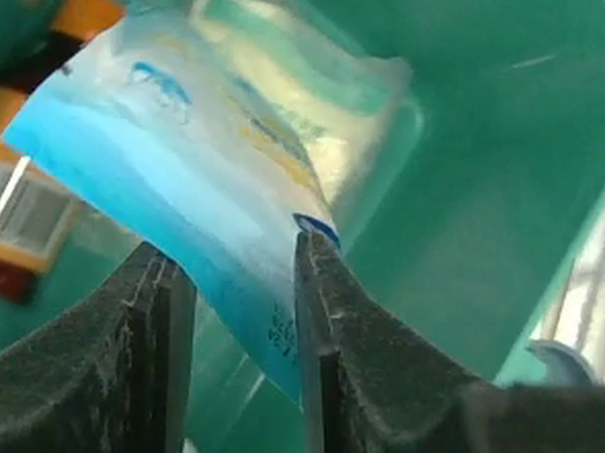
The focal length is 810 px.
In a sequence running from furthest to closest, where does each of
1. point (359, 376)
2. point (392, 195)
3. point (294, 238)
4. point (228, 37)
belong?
1. point (392, 195)
2. point (228, 37)
3. point (294, 238)
4. point (359, 376)

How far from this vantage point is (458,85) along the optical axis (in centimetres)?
30.1

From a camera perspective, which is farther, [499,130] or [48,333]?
[499,130]

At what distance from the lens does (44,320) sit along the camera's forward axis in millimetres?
281

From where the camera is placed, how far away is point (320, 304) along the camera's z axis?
0.353 feet

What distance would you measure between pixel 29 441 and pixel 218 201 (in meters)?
0.09

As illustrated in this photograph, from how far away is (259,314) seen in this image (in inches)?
5.51

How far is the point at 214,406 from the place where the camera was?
0.994 ft

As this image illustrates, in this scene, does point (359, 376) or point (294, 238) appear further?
point (294, 238)

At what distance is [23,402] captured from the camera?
75mm

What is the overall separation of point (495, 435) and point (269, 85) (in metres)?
0.25

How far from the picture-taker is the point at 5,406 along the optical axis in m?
0.07

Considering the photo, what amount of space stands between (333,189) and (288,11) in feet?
0.22

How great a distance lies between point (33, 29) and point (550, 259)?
0.17 metres

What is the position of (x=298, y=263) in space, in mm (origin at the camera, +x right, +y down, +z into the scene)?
(-1, 6, 141)

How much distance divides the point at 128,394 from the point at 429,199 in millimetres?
221

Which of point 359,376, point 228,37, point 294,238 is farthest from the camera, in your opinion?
point 228,37

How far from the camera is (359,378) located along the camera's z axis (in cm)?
8.3

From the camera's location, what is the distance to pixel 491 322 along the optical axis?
221 millimetres

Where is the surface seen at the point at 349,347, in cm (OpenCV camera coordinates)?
(0.5, 1.3, 9.2)

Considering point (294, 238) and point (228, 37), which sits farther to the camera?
point (228, 37)

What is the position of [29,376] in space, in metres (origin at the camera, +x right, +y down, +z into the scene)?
(-0.028, 0.015, 0.083)

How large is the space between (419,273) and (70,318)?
18.5cm
